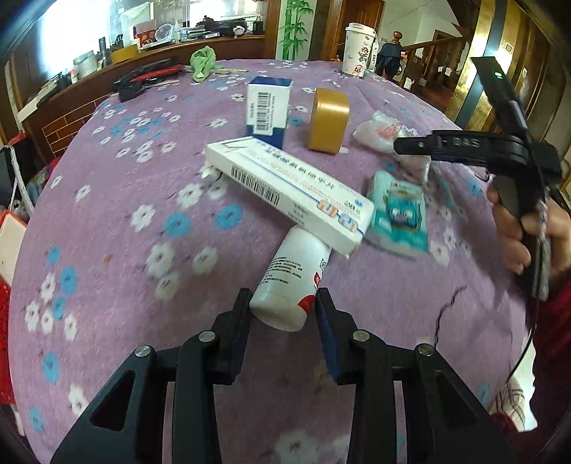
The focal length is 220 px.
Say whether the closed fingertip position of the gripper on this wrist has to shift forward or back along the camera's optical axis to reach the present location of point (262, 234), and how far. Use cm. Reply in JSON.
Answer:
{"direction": "forward", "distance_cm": 2.5}

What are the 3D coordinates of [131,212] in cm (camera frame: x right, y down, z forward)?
(-13.3, -2.2, 15.6)

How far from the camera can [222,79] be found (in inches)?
15.04

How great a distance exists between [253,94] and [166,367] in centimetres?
18.8

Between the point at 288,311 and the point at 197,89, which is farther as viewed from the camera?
the point at 197,89

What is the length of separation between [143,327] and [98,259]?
0.241 ft

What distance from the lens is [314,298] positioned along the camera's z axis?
110mm

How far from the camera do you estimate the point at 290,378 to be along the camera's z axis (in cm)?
10.3

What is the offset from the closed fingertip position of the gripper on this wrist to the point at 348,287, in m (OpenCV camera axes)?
(0.042, -0.002, 0.008)

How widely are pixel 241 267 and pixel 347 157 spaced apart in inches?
6.65

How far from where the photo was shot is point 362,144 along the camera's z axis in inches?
9.74

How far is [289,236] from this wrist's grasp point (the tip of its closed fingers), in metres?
0.036

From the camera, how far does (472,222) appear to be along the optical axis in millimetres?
194

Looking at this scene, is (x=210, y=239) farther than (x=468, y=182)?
No

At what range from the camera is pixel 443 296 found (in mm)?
137

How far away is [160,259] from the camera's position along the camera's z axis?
13.6 centimetres

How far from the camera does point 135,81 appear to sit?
0.330 metres

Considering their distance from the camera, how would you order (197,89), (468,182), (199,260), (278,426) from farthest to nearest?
1. (197,89)
2. (468,182)
3. (199,260)
4. (278,426)

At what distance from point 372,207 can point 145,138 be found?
0.277m

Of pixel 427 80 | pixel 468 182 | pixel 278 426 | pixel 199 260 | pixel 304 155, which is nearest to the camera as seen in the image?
pixel 278 426

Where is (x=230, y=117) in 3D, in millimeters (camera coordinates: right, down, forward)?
(-74, -162, 259)

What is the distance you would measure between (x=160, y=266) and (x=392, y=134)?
0.258 m

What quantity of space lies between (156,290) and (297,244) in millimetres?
96

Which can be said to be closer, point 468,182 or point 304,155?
point 304,155

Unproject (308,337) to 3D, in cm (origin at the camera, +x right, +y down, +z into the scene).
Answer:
(1.4, 5.8, 11.8)

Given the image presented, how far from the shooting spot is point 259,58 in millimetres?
642

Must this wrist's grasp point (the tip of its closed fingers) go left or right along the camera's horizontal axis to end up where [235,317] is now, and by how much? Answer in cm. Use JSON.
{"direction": "left", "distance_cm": 2.1}
